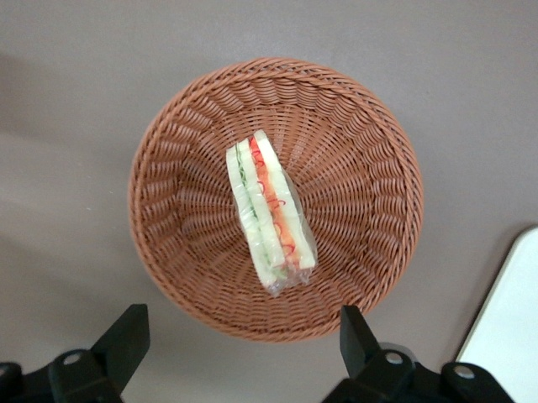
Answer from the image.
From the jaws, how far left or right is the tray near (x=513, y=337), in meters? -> Right 0.318m.
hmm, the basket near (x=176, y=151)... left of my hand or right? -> Left.
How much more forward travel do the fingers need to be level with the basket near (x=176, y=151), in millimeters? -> 193mm.
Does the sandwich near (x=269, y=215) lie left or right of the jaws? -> Right.
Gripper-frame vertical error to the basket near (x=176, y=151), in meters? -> Up 0.078m.
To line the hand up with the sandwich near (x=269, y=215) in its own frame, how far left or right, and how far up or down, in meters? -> Right 0.011m, up 0.024m.
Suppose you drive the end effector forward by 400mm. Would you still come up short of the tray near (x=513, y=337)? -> No.
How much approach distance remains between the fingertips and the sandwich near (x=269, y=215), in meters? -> 0.122m.
